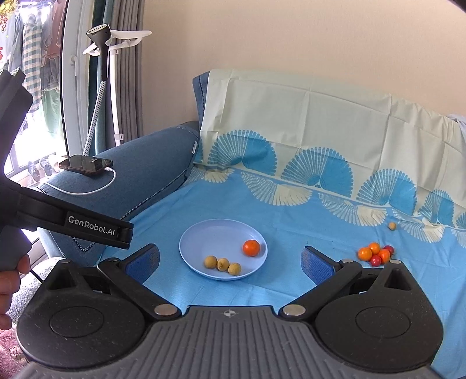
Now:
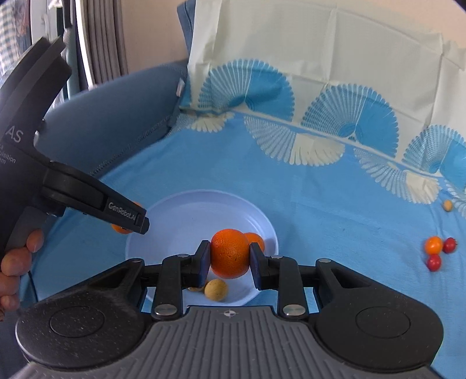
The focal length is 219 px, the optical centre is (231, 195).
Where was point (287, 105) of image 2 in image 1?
[271, 164]
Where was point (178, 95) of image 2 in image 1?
[193, 153]
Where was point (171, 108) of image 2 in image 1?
[188, 162]
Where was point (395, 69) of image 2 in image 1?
[350, 132]
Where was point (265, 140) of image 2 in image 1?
[256, 189]
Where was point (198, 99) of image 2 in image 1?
[208, 157]
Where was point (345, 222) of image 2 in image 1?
[308, 238]
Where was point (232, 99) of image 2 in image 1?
[233, 159]
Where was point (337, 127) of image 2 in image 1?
[307, 178]
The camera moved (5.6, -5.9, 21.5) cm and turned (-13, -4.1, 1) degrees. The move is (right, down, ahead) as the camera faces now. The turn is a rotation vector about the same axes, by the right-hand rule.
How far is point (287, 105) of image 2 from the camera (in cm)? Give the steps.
In image 1: (271, 164)
Lens distortion: too large to triangulate
Estimated depth ≈ 51.1 cm
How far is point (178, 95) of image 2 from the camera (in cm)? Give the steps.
In image 1: (193, 153)
Lens distortion: too large to triangulate
Estimated depth ≈ 55.2 cm
